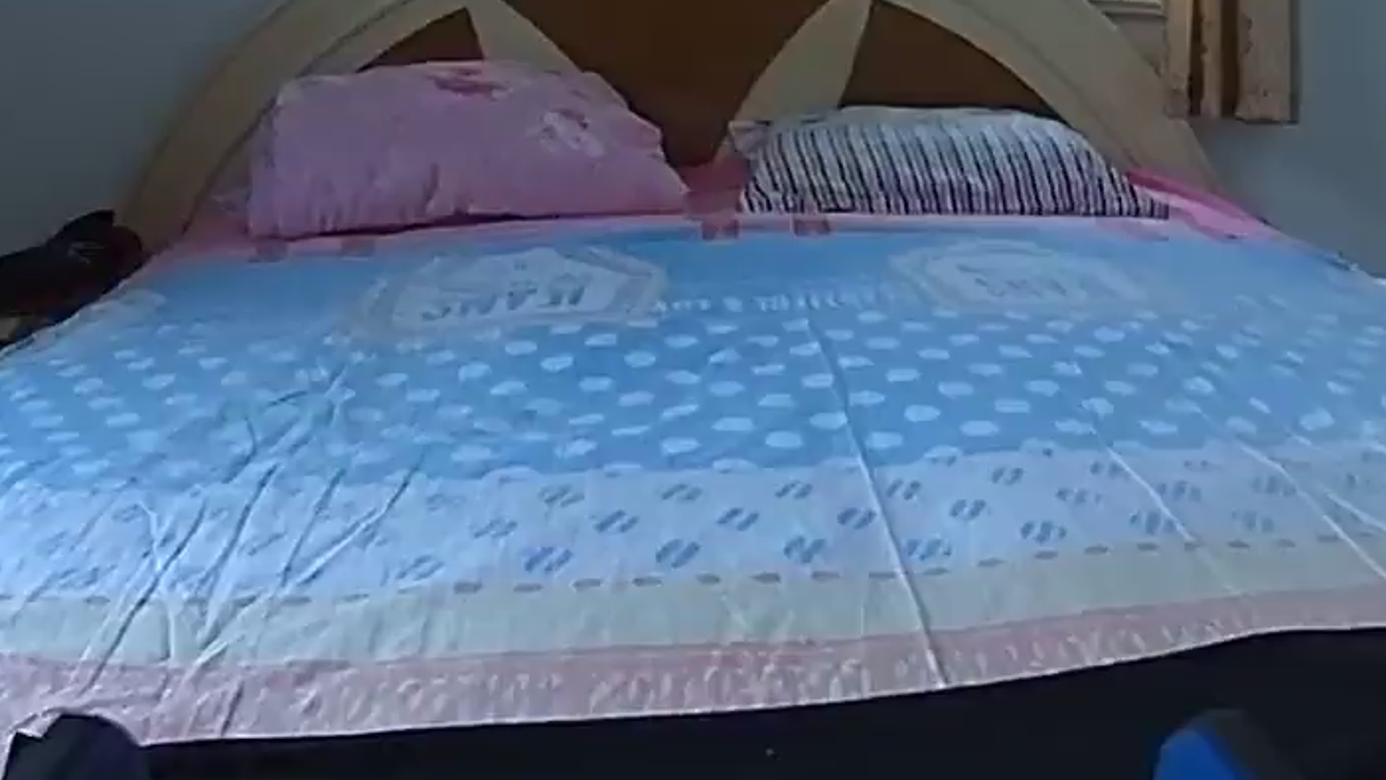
Determine if the striped pillow @ (849,158) sits right or left of the pink pillow @ (378,149) in the picture. -> right
In the wrist camera's frame, what's the left/right, up/down and forward/back translation from the bed cover @ (674,461) to the pink pillow @ (378,149)? Answer in m. Roughly is fine. Count right and up and forward as positive. -> [-0.38, 0.37, 0.76]
Image-space vertical direction of the bed cover @ (674,461) relative to the striped pillow @ (849,158): up or down? -> down
From the camera's point of view, does the striped pillow @ (849,158) need to move closer or farther to get to the bed cover @ (674,461)? -> closer
